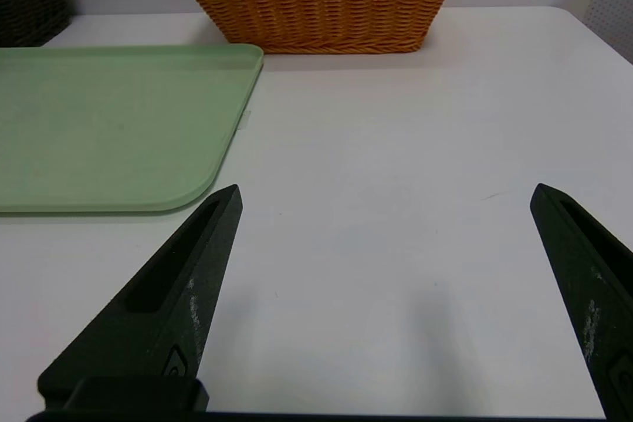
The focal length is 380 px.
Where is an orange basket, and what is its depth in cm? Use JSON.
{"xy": [293, 26], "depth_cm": 41.5}
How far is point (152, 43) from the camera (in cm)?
48.4
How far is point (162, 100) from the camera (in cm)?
36.5
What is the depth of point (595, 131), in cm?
31.9
